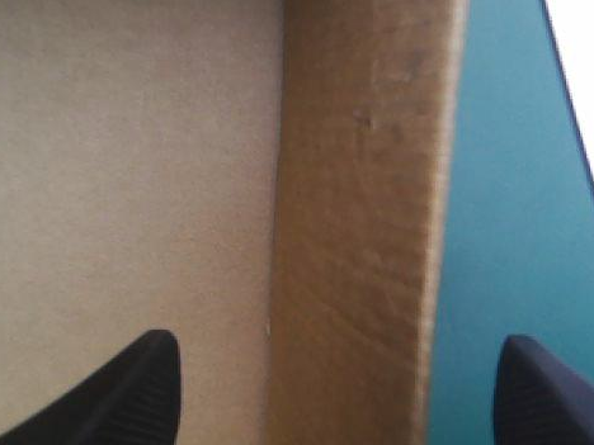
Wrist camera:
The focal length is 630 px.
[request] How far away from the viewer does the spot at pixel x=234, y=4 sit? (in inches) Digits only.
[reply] 8
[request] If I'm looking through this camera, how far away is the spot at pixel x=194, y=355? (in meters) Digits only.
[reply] 0.22
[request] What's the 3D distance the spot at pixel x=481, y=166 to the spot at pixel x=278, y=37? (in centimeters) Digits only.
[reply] 8
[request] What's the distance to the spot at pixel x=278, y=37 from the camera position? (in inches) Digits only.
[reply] 8
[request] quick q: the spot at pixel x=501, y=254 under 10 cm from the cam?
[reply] no
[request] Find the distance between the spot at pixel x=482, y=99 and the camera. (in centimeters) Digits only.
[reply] 20
